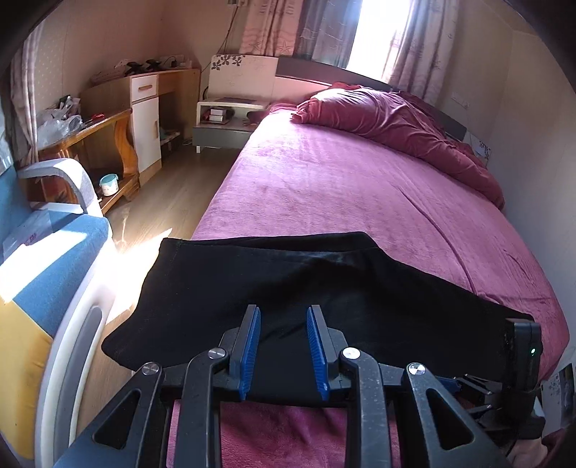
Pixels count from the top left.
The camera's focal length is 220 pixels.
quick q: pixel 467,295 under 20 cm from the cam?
No

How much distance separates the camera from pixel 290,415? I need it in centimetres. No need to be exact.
18 cm

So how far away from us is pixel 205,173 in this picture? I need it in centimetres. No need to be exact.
135 cm

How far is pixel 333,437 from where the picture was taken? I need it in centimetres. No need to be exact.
16 cm

